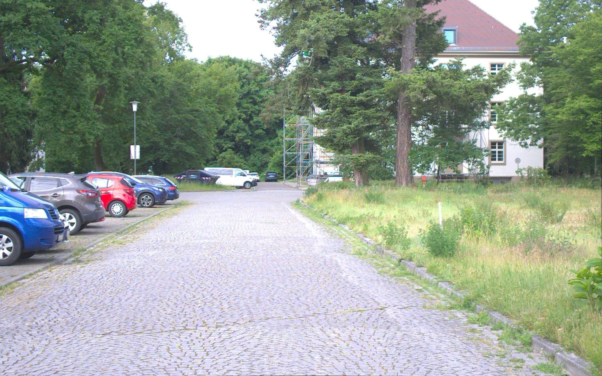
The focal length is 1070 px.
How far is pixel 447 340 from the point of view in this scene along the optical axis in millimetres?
10026

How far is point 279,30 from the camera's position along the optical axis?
215 feet

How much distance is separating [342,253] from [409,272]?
3.99 m

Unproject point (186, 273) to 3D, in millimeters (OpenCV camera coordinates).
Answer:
(-1696, 1334, 16220)

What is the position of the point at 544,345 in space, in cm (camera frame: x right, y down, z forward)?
(217, 142, 951)

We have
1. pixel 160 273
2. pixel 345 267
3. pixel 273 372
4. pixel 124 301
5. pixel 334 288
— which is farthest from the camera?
pixel 345 267

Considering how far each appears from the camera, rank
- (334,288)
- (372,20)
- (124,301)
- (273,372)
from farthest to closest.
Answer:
(372,20) → (334,288) → (124,301) → (273,372)

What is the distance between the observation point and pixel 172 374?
815 cm

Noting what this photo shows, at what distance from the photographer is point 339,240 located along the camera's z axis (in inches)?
979

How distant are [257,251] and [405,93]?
37.7m

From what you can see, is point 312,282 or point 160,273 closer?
point 312,282

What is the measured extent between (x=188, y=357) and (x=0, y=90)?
58.9 meters

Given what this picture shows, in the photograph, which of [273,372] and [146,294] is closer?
[273,372]

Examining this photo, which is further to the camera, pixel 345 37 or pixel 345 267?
pixel 345 37

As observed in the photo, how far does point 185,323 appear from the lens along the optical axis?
35.3 ft

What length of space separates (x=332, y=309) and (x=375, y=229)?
43.3 ft

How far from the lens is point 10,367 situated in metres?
8.66

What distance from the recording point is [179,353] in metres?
9.03

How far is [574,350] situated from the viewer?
29.5ft

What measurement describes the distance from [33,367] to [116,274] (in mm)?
7862

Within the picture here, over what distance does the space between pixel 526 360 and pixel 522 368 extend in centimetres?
46

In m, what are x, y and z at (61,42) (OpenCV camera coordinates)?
(-14.34, -8.48, 64.81)

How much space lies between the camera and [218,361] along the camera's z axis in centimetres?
874
